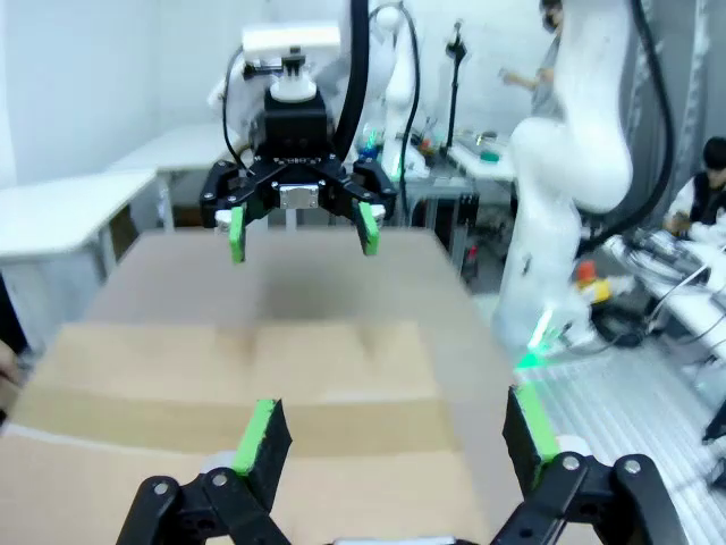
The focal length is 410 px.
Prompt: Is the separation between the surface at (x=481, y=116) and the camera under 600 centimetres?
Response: Yes.

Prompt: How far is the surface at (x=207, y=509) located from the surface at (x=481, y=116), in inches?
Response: 110.4

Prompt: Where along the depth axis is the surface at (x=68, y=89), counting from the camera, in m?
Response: 1.386

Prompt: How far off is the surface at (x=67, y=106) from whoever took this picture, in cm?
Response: 141.2

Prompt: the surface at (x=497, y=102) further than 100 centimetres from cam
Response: Yes.

